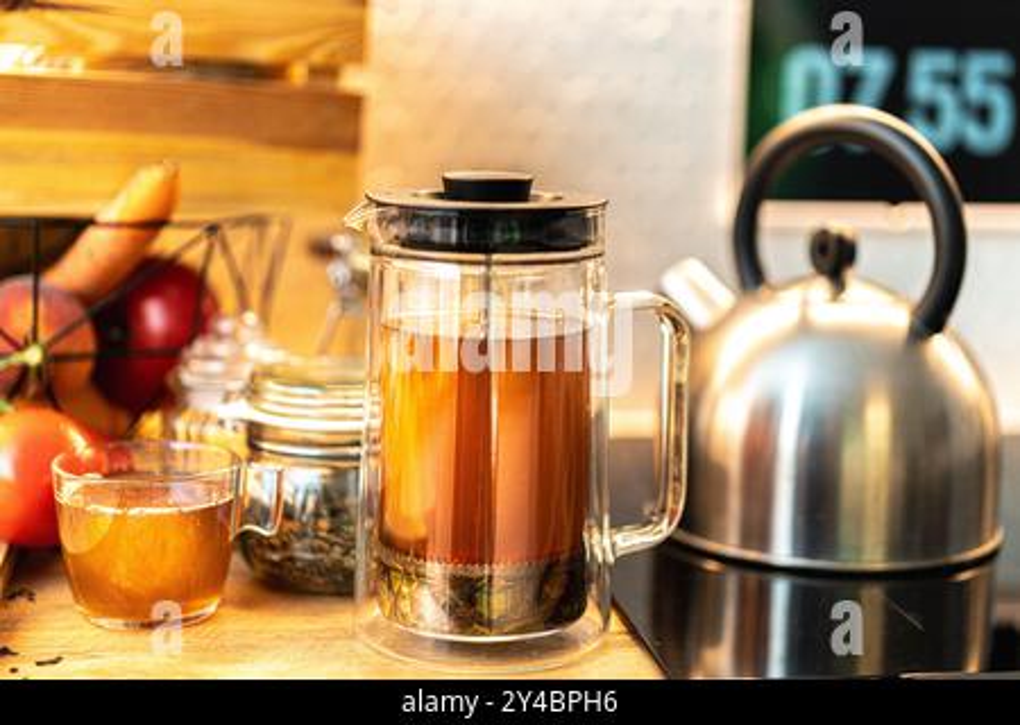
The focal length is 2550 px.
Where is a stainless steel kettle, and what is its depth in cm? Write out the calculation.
Position in the image: (839, 388)
Endpoints: (826, 107), (848, 569)
Apparent span = √((848 − 826)² + (569 − 107)²) = 463 px
Actual span ≈ 21.4 cm
Depth = focal length × actual span ÷ apparent span = 2550 × 21.4 ÷ 463 = 117.9 cm
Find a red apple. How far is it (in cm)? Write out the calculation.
Position in the image: (150, 331)
Endpoints: (114, 402), (187, 268)
Apparent span = √((187 − 114)² + (402 − 268)²) = 153 px
Actual span ≈ 7.4 cm
Depth = focal length × actual span ÷ apparent span = 2550 × 7.4 ÷ 153 = 123.3 cm
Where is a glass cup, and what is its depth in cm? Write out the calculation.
Position in the image: (157, 526)
Endpoints: (64, 563), (282, 479)
Apparent span = √((282 − 64)² + (563 − 479)²) = 234 px
Actual span ≈ 9.7 cm
Depth = focal length × actual span ÷ apparent span = 2550 × 9.7 ÷ 234 = 105.7 cm
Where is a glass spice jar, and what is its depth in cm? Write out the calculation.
Position in the image: (311, 470)
Endpoints: (309, 359), (309, 592)
Apparent span = 592 − 359 = 233 px
Actual span ≈ 10.1 cm
Depth = focal length × actual span ÷ apparent span = 2550 × 10.1 ÷ 233 = 110.5 cm
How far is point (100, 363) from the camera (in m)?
1.239
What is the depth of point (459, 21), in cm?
141.3
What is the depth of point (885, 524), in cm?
116.6
